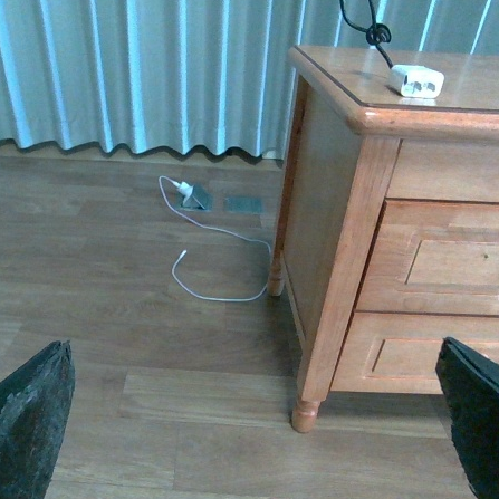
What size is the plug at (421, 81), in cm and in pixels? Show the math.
Physical span ≈ 5.5 cm
Edges: (388, 78), (443, 84)
Span in the image = √((443 − 388)² + (84 − 78)²) = 55 px
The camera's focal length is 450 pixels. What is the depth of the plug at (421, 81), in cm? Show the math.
Distance from the camera = focal length × physical span / span in the image = 450 × 5.5 / 55 = 45.0 cm
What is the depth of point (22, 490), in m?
0.082
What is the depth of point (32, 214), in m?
1.292
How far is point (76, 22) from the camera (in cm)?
142.2
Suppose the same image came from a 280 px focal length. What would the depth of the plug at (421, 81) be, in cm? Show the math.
Distance from the camera = focal length × physical span / span in the image = 280 × 5.5 / 55 = 28.0 cm
